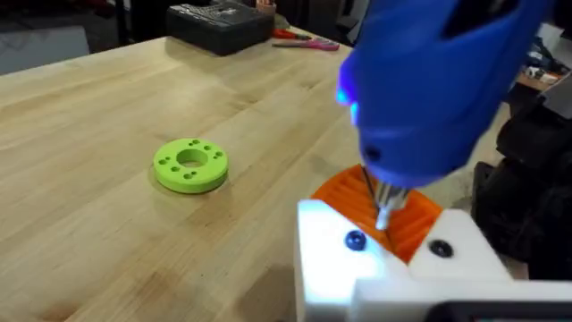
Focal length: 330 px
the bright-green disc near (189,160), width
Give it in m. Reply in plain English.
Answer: The bright-green disc near (189,160) measures 0.09 metres across.
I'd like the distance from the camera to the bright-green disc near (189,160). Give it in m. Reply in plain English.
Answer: The z-distance from the camera to the bright-green disc near (189,160) is 0.42 metres.
